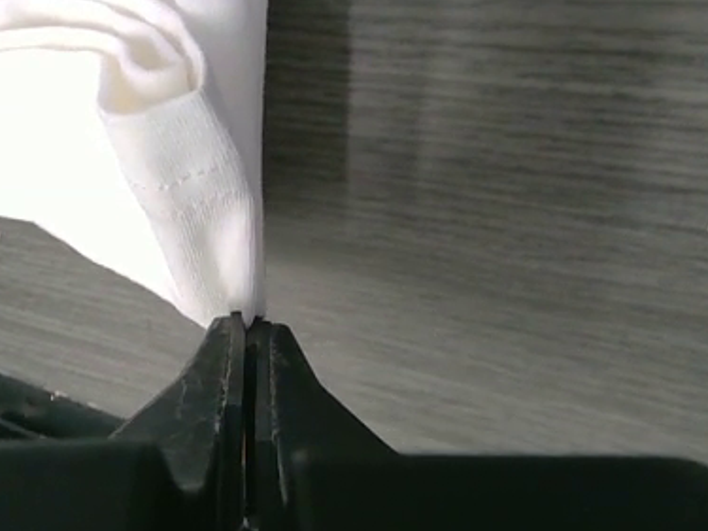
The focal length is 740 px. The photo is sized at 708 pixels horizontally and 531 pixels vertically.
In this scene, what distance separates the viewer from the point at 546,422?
16.3cm

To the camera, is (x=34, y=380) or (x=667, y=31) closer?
(x=667, y=31)

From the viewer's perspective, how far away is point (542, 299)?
0.151 metres

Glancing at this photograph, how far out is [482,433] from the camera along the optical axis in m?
0.172

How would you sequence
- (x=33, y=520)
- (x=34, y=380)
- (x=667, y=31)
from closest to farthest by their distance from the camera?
(x=33, y=520) → (x=667, y=31) → (x=34, y=380)

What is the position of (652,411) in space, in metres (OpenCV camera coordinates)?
(0.058, 0.028, 0.152)

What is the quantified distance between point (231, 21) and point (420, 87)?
42mm

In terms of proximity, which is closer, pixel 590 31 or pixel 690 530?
pixel 690 530

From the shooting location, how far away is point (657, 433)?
0.503 ft

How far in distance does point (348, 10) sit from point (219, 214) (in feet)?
0.160

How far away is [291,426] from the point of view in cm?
8.9

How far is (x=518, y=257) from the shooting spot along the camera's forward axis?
150 millimetres

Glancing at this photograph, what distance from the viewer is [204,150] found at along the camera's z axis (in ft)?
0.498

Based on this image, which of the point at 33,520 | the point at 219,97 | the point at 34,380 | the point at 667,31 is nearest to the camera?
the point at 33,520

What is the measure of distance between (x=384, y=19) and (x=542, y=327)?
6.8 centimetres

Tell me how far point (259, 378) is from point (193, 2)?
0.084m

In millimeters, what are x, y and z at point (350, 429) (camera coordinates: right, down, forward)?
(-1, 19, 89)

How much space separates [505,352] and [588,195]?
0.129ft

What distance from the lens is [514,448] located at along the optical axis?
0.170 metres

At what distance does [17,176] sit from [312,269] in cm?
9.0

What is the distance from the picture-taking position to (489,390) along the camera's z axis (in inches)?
6.53

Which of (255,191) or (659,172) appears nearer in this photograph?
(659,172)

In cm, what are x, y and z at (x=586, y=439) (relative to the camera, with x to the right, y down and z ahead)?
(4.8, 3.6, 16.1)
